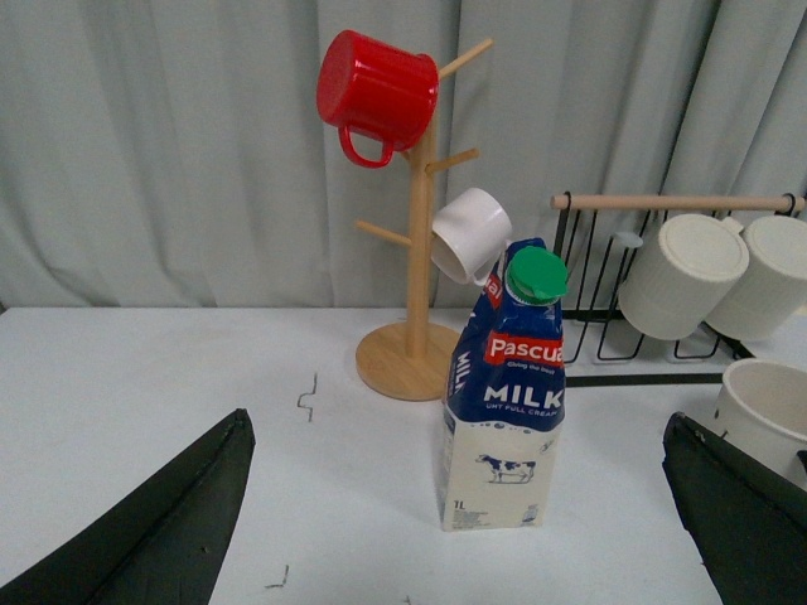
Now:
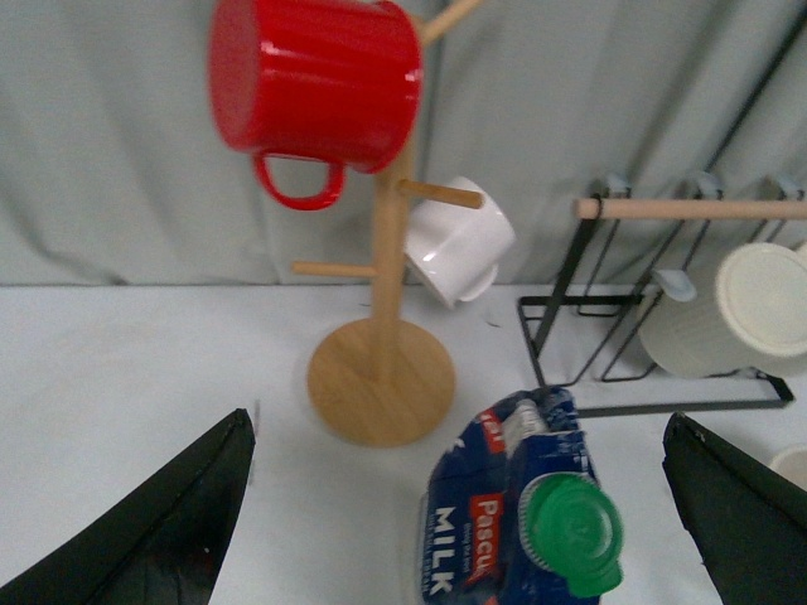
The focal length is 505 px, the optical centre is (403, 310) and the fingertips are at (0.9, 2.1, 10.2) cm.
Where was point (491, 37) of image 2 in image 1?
[484, 89]
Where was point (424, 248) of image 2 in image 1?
[447, 229]
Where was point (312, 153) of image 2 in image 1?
[374, 128]
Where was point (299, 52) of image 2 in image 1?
[372, 67]
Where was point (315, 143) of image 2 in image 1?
[376, 122]
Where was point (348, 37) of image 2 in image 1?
[399, 63]
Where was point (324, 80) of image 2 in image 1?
[384, 83]
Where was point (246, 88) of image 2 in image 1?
[341, 87]
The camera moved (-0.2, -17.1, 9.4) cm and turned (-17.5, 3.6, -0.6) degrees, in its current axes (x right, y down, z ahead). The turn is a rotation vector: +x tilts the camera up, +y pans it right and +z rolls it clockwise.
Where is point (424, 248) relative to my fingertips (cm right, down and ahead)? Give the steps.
In image 1: (447, 229)
Lens distortion: small
Corrected for the turn = (447, 229) rotated by (17.5, -3.6, 0.6) degrees = (420, 58)
Parallax in y = 58 − 248 = -190 px
Pixels from centre = 58 − 310 = -252 px
Depth = (focal length × move down − pixels from centre × move ahead) / parallax = (505 × (-17.1) − (-252) × 9.4) / (-190) = (-8635.5 − (-2368.8)) / (-190) = -6266.7 / (-190) = 33.0 cm
Right of the camera = (x − centre x) × depth / focal length = (424 − 403) × 33.0 / 505 = 1.4 cm
Down from the camera = (y − centre y) × depth / focal length = (248 − 310) × 33.0 / 505 = -4.1 cm
Offset = (right, down, depth) − fingertips = (1.4, -4.1, 33.0) − (0.9, 2.1, 10.2) = (0.5, -6.2, 22.8) cm
Between the fingers? no
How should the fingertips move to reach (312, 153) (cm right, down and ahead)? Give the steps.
In image 1: (374, 128)
Lens distortion: small
Corrected for the turn = (374, 128) rotated by (17.5, -3.6, 0.6) degrees = (337, -78)
Parallax in y = -78 − 153 = -231 px
Pixels from centre = -78 − 310 = -388 px
Depth = (focal length × move down − pixels from centre × move ahead) / parallax = (505 × (-17.1) − (-388) × 9.4) / (-231) = (-8635.5 − (-3647.2)) / (-231) = -4988.3 / (-231) = 21.6 cm
Right of the camera = (x − centre x) × depth / focal length = (312 − 403) × 21.6 / 505 = -3.9 cm
Down from the camera = (y − centre y) × depth / focal length = (153 − 310) × 21.6 / 505 = -6.7 cm
Offset = (right, down, depth) − fingertips = (-3.9, -6.7, 21.6) − (0.9, 2.1, 10.2) = (-4.8, -8.8, 11.4) cm
Between the fingers? no
